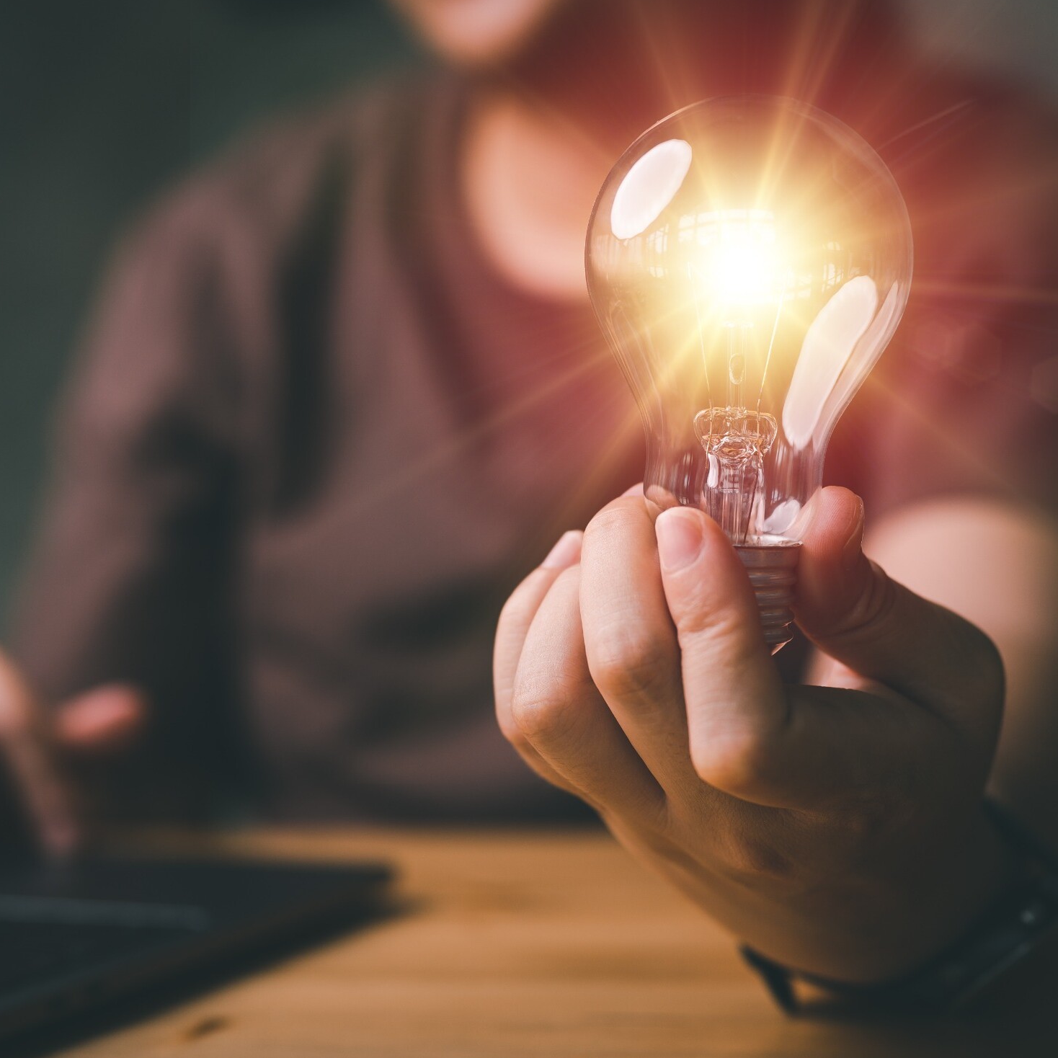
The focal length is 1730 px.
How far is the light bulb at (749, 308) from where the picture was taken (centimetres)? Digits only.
32.7

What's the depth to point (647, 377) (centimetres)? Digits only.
34.1

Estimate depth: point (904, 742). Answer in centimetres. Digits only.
31.5

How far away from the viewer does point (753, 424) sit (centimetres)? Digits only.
33.4

